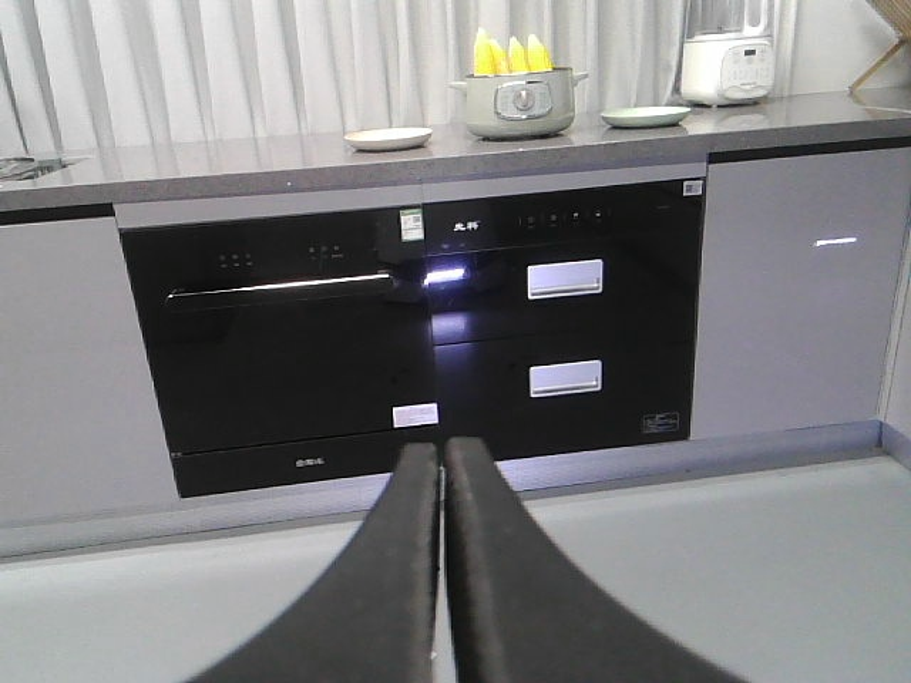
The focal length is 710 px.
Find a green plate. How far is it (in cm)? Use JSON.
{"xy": [644, 115], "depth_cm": 164.6}
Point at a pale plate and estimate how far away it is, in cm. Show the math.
Pixel: (387, 138)
Opposite edges: (346, 142), (430, 137)
Span in pixels = √((430 - 346)² + (142 - 137)²) = 84 px
Actual span ≈ 17.7 cm
Depth = focal length · actual span / span in pixels = 710 · 17.7 / 84 = 149.6 cm
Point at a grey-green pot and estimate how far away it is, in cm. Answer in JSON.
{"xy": [518, 104], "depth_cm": 145.5}
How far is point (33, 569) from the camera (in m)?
1.57
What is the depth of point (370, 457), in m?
1.68
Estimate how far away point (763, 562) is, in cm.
152.7
